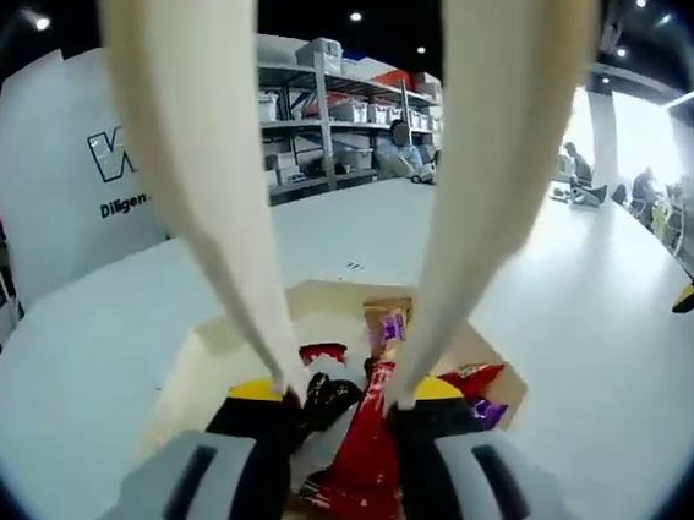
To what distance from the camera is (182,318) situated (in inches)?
9.72

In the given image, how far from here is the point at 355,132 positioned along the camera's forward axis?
9.235ft

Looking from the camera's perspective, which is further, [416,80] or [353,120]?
[416,80]

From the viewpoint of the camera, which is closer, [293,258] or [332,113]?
[293,258]

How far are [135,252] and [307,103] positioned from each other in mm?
2138

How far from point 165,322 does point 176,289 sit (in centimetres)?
9.2

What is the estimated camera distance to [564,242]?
33.7 centimetres

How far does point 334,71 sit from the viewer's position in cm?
203.6

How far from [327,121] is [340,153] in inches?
22.76

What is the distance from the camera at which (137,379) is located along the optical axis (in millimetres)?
154

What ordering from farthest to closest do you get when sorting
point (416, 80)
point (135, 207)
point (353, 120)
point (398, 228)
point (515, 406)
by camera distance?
point (416, 80) > point (353, 120) > point (135, 207) > point (398, 228) > point (515, 406)

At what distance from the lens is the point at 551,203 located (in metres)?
0.610

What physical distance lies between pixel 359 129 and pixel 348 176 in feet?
2.133

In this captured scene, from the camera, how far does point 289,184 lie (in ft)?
7.221

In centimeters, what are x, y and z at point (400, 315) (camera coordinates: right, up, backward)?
(3.9, -4.0, -18.1)

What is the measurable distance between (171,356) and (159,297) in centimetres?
15.7

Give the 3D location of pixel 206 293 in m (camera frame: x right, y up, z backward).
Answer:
(-0.184, -0.043, -0.300)

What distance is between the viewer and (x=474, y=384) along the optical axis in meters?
0.111

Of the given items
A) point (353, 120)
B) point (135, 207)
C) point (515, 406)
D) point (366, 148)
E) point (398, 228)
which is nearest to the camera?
point (515, 406)

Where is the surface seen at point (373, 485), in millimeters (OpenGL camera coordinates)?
(10, -81, -66)

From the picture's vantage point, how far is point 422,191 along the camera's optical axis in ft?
2.704

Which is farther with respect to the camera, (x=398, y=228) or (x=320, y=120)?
(x=320, y=120)

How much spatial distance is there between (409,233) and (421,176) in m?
0.691
